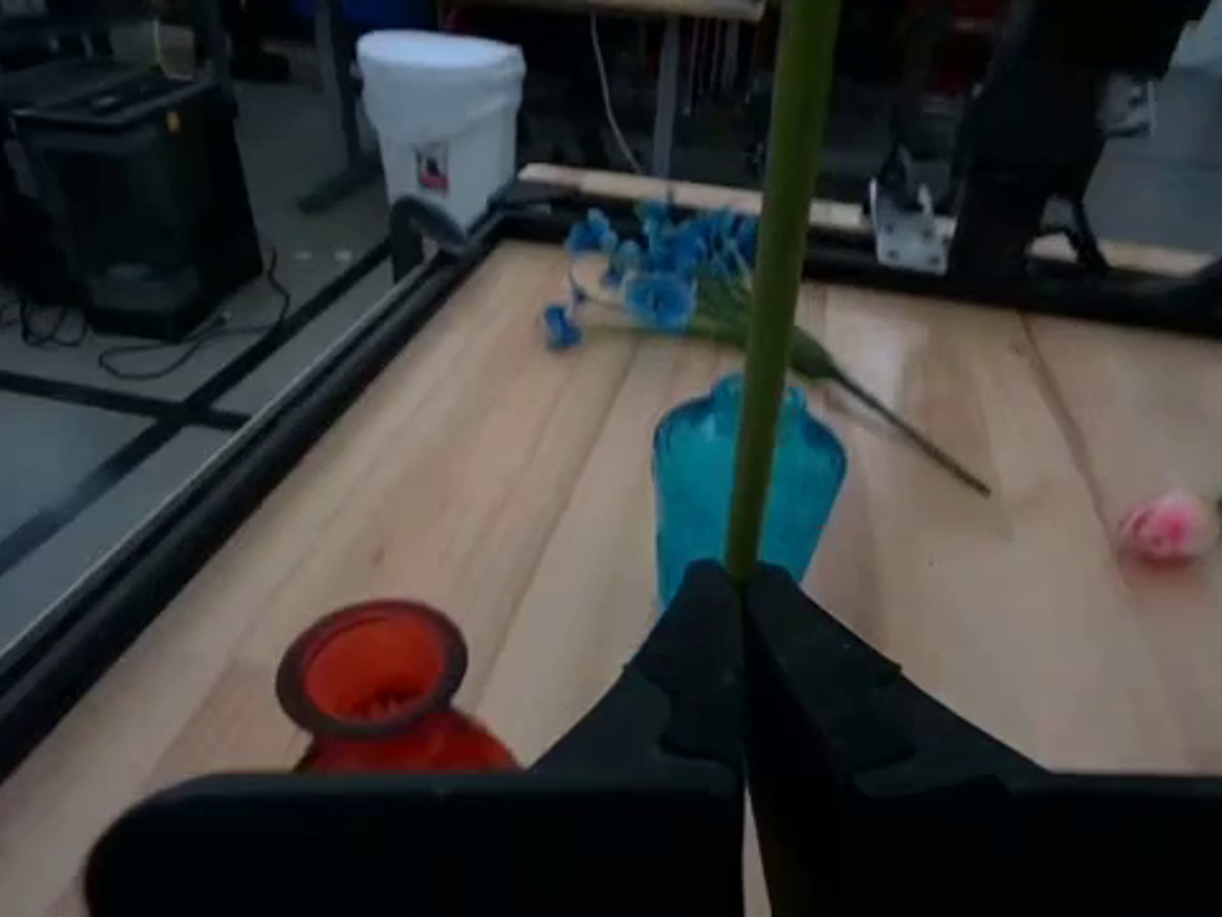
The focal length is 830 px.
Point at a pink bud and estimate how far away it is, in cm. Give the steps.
Position in the image: (1169, 526)
Edge pixels: (1168, 492), (1168, 561)
Size in the image = 561 - 492 = 69 px
Real size: about 3.1 cm
Distance = focal length * real size / size in the image = 830 * 3.1 / 69 = 37.3 cm
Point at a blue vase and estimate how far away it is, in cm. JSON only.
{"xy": [696, 441], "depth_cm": 28.8}
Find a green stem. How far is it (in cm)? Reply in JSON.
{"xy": [943, 459], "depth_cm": 43.6}
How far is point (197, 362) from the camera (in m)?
1.91
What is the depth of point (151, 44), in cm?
292.9
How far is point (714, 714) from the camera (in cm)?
6.6
